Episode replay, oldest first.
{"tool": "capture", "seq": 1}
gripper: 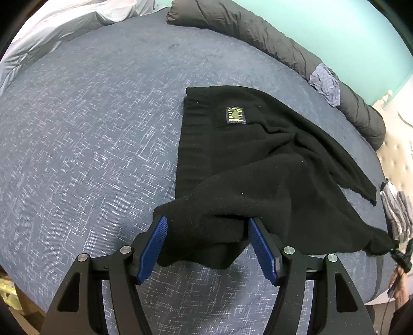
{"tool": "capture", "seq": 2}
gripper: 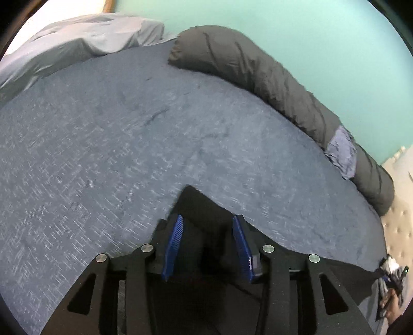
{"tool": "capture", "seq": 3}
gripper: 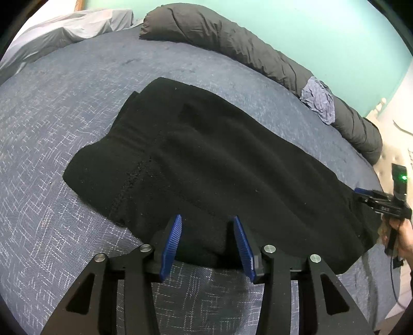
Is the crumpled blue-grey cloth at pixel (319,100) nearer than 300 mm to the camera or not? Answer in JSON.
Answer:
{"estimate": false}
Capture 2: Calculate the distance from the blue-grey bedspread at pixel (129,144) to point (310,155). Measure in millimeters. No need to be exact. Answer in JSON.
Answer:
{"estimate_mm": 604}
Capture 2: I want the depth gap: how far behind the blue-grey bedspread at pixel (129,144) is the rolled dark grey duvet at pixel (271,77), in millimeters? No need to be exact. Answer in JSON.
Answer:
{"estimate_mm": 299}
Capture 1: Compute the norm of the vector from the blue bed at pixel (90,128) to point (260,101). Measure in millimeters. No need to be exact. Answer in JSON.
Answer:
{"estimate_mm": 288}
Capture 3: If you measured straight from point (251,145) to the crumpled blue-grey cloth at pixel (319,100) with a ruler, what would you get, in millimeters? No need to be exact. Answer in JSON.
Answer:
{"estimate_mm": 793}
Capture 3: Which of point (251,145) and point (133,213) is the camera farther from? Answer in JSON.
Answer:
{"estimate": "point (251,145)"}
